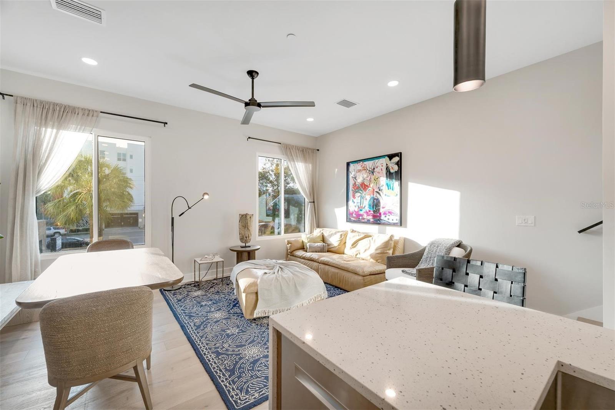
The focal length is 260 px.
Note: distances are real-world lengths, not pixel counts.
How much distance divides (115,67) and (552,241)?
508 centimetres

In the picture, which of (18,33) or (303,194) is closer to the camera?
(18,33)

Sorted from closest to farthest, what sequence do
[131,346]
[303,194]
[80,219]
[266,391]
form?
[131,346], [266,391], [80,219], [303,194]

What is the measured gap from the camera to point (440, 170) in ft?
12.0

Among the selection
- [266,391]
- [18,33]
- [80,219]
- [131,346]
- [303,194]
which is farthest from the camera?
[303,194]

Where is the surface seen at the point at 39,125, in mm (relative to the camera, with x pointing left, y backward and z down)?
(3199, -3076, -941)

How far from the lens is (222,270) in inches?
173

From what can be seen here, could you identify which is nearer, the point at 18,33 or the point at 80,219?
the point at 18,33

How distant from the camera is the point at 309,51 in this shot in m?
2.59

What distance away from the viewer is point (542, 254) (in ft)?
8.95

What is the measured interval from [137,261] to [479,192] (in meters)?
3.82

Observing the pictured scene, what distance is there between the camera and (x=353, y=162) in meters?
4.94

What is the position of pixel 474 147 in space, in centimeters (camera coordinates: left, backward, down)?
(-212, -328, -73)

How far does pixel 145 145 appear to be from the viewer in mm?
3875

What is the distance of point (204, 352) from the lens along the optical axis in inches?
89.7

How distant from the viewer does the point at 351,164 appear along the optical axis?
4.99 meters

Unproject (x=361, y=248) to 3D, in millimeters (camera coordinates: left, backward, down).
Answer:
(-912, -4328, 731)

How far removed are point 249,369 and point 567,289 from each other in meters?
3.12

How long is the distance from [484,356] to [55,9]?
11.4 ft

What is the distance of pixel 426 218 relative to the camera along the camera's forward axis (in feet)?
12.5

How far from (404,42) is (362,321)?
257cm

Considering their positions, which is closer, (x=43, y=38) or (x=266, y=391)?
(x=266, y=391)

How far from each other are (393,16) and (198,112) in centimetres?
335
